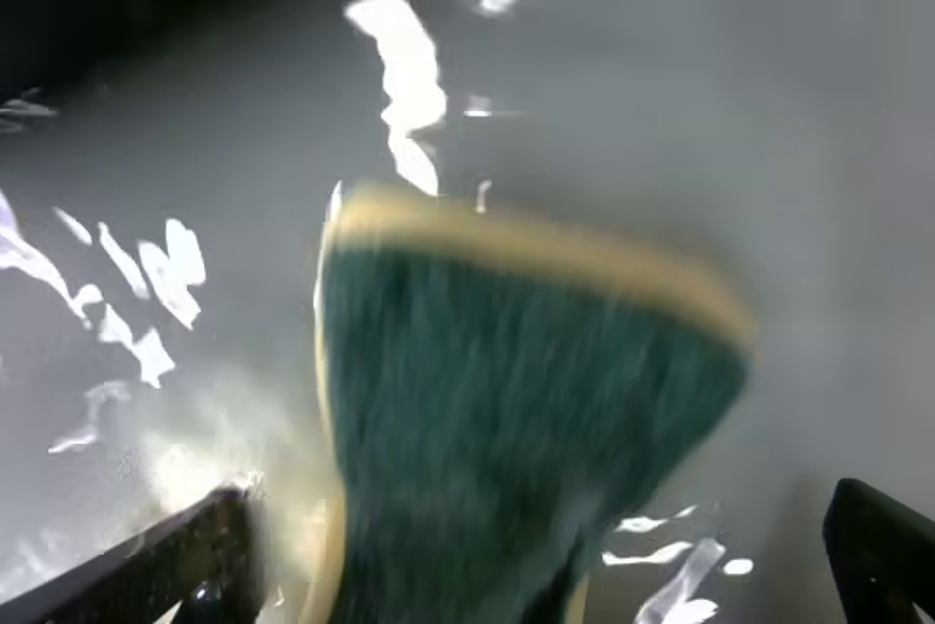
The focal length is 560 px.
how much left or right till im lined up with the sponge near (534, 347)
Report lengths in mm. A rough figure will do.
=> 1 mm left
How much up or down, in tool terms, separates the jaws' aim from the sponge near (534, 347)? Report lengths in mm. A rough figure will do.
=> 30 mm up
